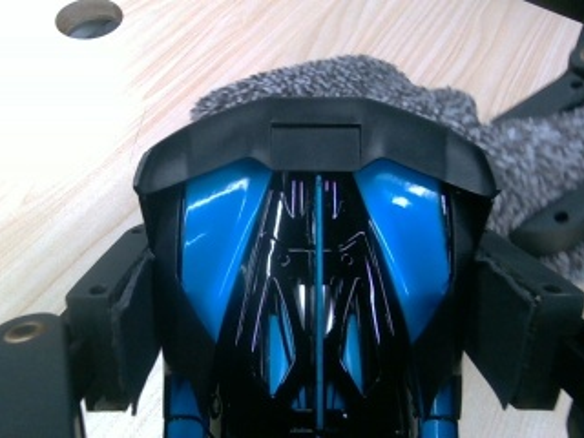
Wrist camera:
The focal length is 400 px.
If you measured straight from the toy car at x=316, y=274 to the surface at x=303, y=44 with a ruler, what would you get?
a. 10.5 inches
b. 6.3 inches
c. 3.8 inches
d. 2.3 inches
a. 10.5 inches
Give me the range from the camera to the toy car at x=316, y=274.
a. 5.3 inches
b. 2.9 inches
b. 2.9 inches
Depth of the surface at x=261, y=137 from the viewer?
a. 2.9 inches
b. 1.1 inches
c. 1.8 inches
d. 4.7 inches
a. 2.9 inches
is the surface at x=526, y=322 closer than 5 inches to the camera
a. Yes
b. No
a. Yes
